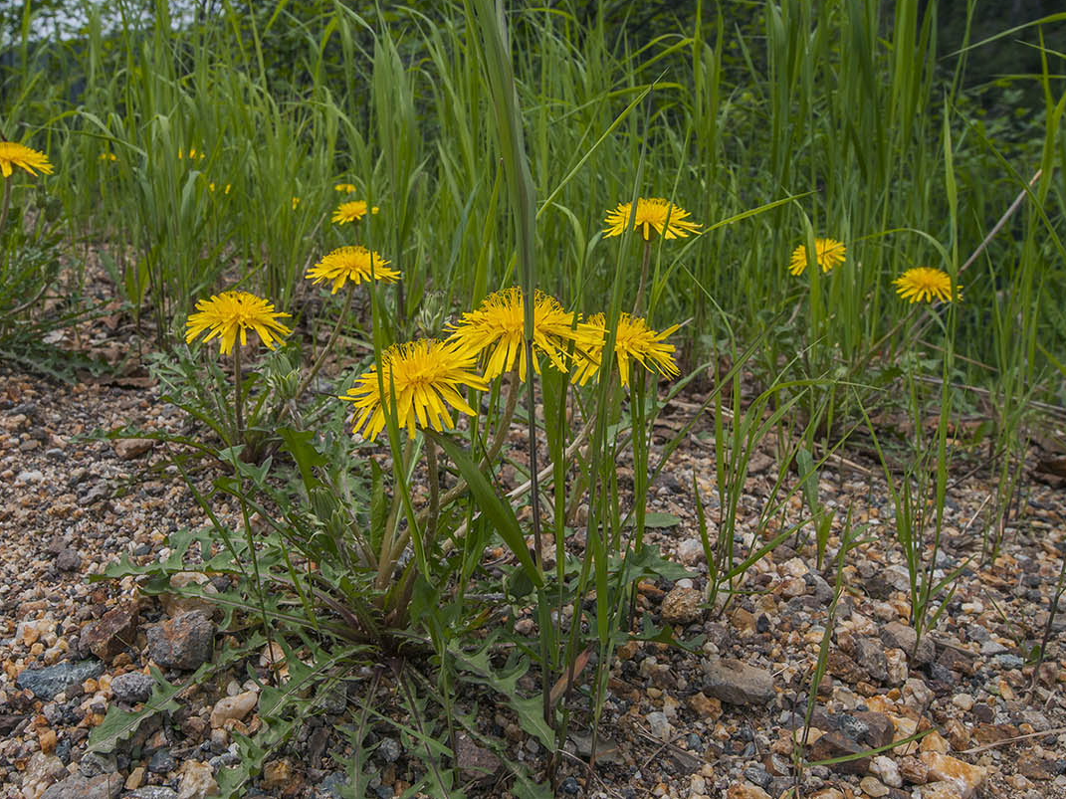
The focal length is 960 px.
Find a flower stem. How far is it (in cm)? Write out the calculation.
Pixel: (328, 343)
Endpoints: (301, 396), (349, 287)
Size in the image = √((349 - 301)² + (396 - 287)²) = 119 px
Physical size ≈ 5.8 cm
Depth = focal length × physical size / size in the image = 960 × 5.8 / 119 = 46.8 cm
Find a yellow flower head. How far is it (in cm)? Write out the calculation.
Pixel: (414, 387)
Endpoints: (356, 409), (471, 366)
Size in the image = √((471 - 356)² + (409 - 366)²) = 123 px
Physical size ≈ 3.5 cm
Depth = focal length × physical size / size in the image = 960 × 3.5 / 123 = 27.3 cm
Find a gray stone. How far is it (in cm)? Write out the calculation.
Pixel: (59, 677)
Endpoints: (18, 685), (103, 666)
Size in the image = √((103 - 18)² + (685 - 666)²) = 87 px
Physical size ≈ 3.1 cm
Depth = focal length × physical size / size in the image = 960 × 3.1 / 87 = 34.2 cm
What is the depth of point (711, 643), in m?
0.369
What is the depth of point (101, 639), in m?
0.351
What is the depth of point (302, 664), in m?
0.316
